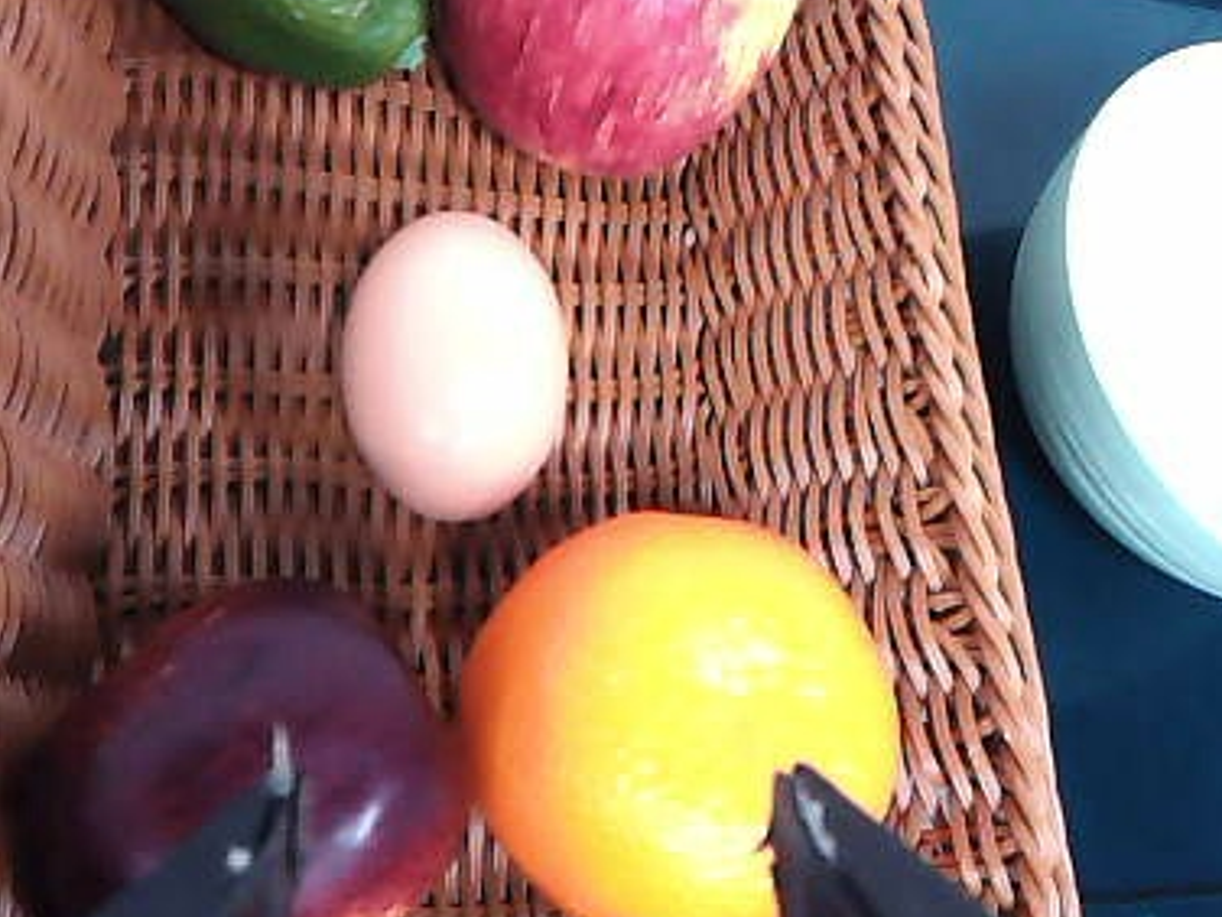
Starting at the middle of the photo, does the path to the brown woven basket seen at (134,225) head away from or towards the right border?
away from
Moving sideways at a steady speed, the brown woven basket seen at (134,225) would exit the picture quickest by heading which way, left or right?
left
